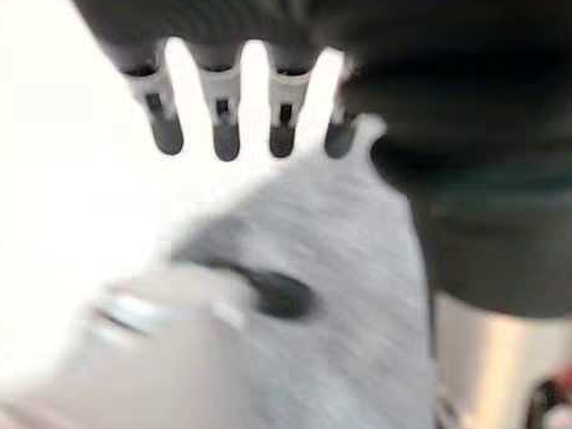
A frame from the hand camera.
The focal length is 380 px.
[INFO] depth margin the spot at pixel 283,121 over the spot at pixel 356,1: 12.0 centimetres.
[INFO] the spot at pixel 444,259 z distance from camera: 6.8 centimetres.
[INFO] the spot at pixel 222,96 z-depth: 15.3 centimetres.
[INFO] the spot at pixel 249,164 depth estimate: 65.0 centimetres.
[INFO] lens-to-spot at pixel 169,237 distance: 63.0 centimetres.
[INFO] viewer distance to the spot at pixel 338,113: 15.3 centimetres.
